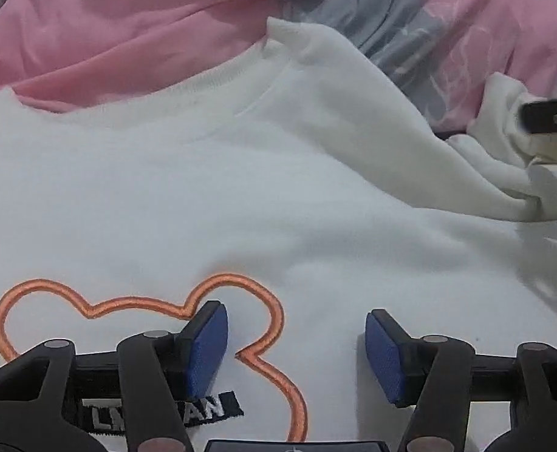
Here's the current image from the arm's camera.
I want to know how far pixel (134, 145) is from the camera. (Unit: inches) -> 8.6
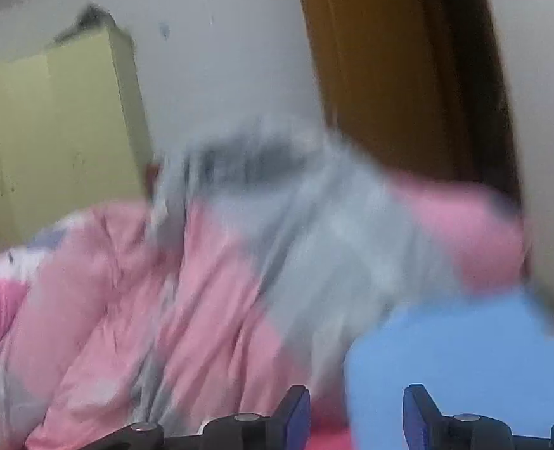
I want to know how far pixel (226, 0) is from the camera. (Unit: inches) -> 90.8
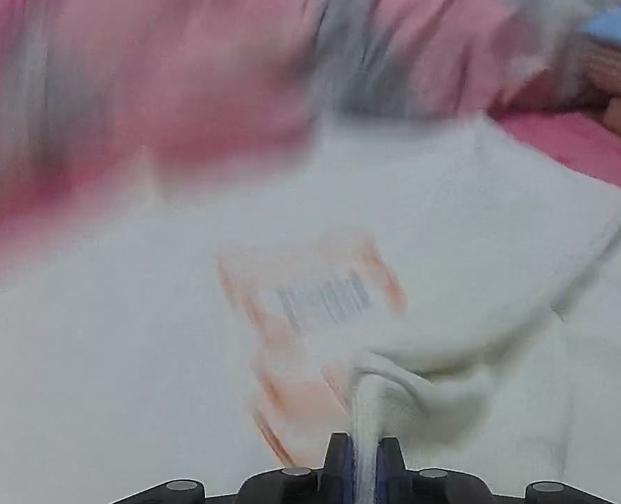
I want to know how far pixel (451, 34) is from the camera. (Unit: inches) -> 20.8
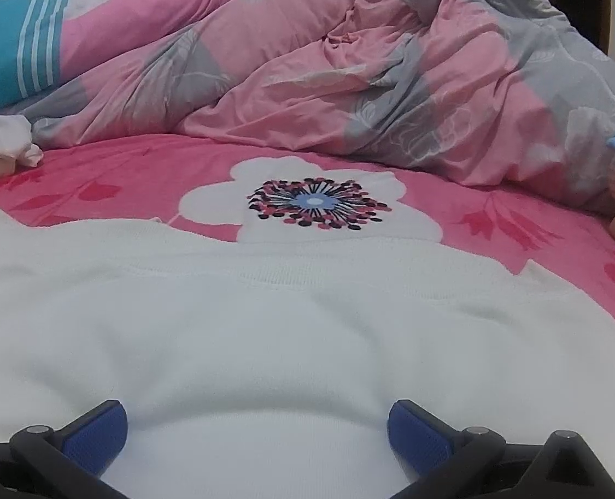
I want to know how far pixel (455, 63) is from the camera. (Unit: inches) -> 19.8
